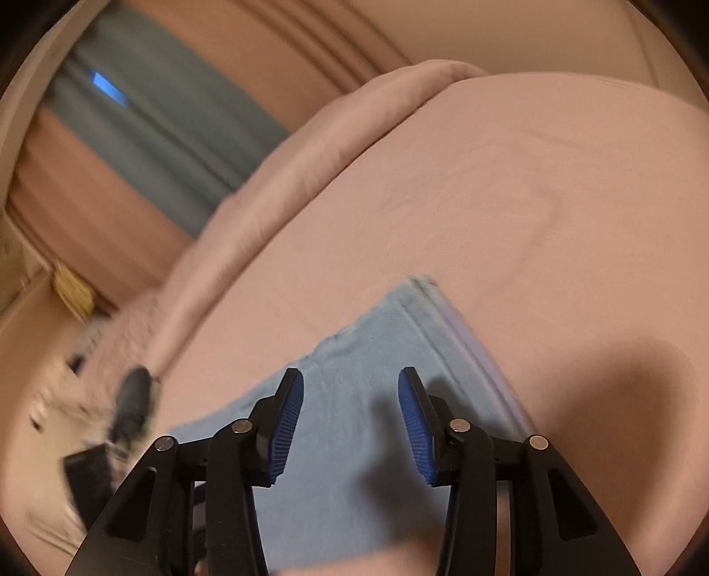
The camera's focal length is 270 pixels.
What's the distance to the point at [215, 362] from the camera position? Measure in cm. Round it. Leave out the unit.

40

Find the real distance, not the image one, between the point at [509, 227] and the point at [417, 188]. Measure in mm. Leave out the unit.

133

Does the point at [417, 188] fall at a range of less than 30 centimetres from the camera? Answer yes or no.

Yes

